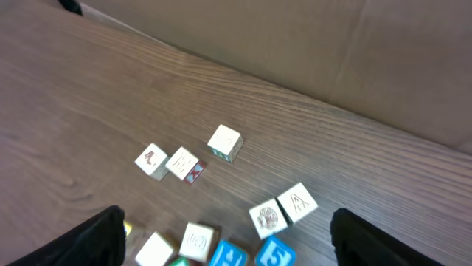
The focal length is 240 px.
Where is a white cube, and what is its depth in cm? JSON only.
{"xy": [266, 213], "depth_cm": 24.2}
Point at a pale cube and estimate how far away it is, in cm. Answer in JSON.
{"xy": [151, 161], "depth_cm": 29.1}
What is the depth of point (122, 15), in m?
0.474
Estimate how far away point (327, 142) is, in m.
0.296
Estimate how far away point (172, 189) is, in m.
0.302
